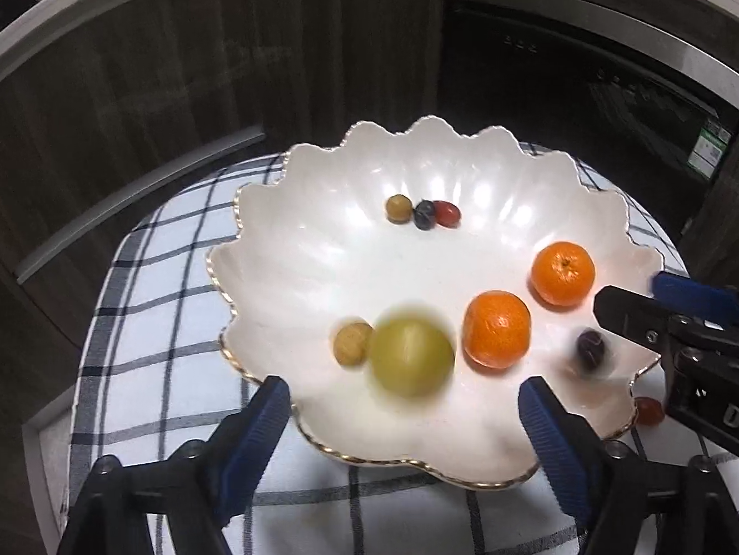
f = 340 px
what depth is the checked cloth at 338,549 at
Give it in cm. 13.6 centimetres
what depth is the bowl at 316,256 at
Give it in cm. 24.3 centimetres
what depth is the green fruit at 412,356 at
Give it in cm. 15.7 centimetres
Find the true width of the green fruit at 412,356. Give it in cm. 4.1 centimetres
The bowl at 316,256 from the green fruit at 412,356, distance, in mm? 123 millimetres
